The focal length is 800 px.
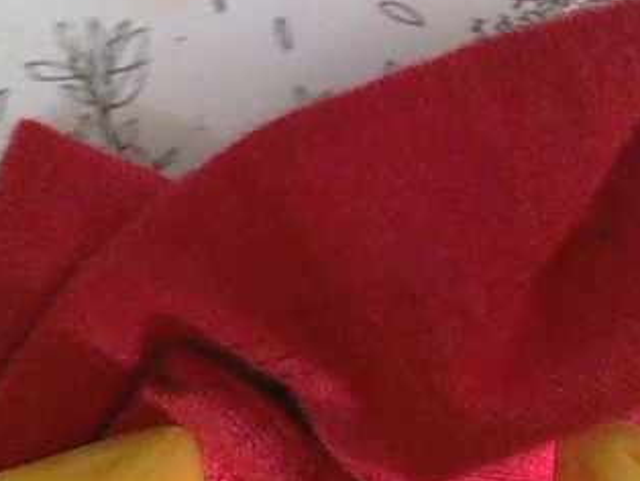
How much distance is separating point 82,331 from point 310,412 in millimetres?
27

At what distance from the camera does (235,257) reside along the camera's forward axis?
0.275 feet

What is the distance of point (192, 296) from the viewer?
0.083 m

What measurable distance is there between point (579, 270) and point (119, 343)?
0.053 metres

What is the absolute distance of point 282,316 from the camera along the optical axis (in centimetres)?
8.6

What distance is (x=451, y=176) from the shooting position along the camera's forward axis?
8.7cm

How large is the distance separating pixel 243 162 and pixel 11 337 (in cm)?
2.9

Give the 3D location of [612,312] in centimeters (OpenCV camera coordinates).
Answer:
(3.4, 0.8, 9.2)

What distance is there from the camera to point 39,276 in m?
0.083

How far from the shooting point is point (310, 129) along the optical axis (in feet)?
0.274

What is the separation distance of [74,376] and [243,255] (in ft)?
0.069

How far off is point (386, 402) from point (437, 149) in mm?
29

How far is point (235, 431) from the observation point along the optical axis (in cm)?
8.9

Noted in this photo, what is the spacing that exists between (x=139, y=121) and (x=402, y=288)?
0.110 feet

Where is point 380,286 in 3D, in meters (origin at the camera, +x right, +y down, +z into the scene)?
(0.007, 0.005, 0.087)

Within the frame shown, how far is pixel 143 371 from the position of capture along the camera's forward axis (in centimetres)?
8.6

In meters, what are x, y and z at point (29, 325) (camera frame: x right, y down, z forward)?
(-0.030, 0.008, 0.083)

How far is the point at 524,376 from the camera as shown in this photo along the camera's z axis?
9.2 cm
